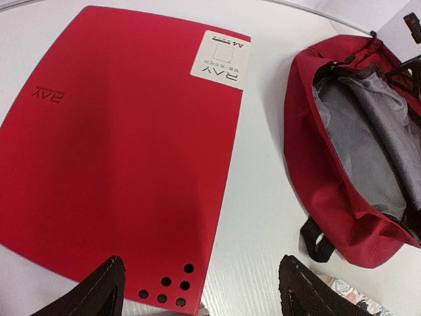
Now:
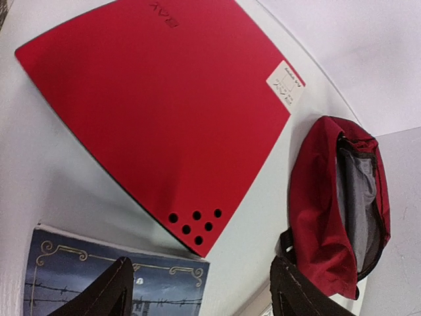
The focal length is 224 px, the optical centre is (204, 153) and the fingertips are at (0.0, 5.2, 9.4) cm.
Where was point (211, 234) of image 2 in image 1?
[192, 290]
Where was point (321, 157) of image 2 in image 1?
[310, 113]
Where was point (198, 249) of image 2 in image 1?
[185, 309]
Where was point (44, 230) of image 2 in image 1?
out of view
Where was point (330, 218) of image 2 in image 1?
[347, 188]
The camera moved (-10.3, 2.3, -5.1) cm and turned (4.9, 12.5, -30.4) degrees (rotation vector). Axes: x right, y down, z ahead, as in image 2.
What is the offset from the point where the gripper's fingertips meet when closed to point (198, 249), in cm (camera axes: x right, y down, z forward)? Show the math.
In image 1: (185, 309)
Lens distortion: too large to triangulate
Estimated depth ≈ 17.6 cm
Right of the camera ≈ -0.5 cm
Down from the camera ≈ 8.0 cm
From the fingertips = (right, down, depth) - fingertips = (-0.5, 8.0, 17.6) - (0.0, 5.2, 9.4) = (-0.5, 2.8, 8.2) cm
Is that point where the fingertips would close? no
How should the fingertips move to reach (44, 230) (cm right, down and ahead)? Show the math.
In image 1: out of view, so can't triangulate
Estimated depth ≈ 10.6 cm
Right of the camera ≈ -9.7 cm
Down from the camera ≈ 4.6 cm
From the fingertips = (right, down, depth) - fingertips = (-9.7, 4.6, 10.6) - (0.0, 5.2, 9.4) = (-9.7, -0.6, 1.2) cm
Is that point where the fingertips would close? no
